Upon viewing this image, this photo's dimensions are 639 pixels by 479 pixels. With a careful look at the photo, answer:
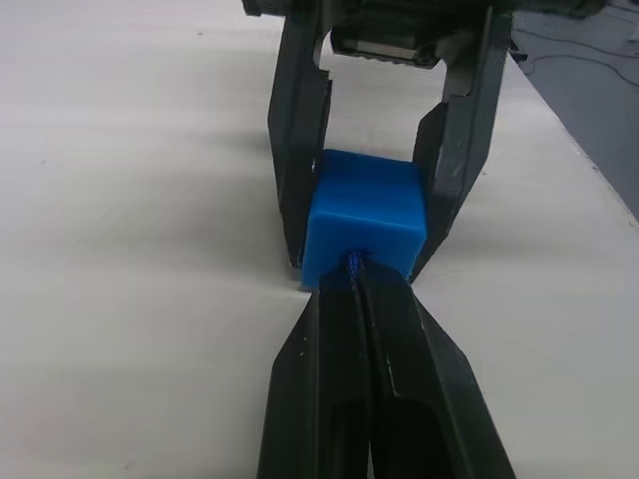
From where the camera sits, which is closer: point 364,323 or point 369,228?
point 364,323

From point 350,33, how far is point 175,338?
3.99 inches

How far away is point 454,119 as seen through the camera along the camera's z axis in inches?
3.72

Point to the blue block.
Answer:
(364, 216)

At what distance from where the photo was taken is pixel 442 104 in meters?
0.102

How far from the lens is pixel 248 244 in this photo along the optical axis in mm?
124

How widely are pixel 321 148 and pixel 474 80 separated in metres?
0.041

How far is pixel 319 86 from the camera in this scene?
96 millimetres

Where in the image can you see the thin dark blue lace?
(356, 263)

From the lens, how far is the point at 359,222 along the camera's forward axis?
91 mm

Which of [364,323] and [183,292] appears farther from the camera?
[183,292]

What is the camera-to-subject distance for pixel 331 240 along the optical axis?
9.5cm

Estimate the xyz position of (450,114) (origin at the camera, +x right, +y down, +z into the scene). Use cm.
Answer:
(3.2, -3.0, 9.5)

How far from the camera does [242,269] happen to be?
117 mm

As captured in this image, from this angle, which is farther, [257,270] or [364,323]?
[257,270]

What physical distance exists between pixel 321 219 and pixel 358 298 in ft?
0.075

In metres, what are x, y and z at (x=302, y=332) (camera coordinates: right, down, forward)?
(-0.003, 0.017, 0.070)

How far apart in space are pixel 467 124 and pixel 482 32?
0.92 inches

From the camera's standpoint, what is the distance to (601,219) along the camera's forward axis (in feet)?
0.471
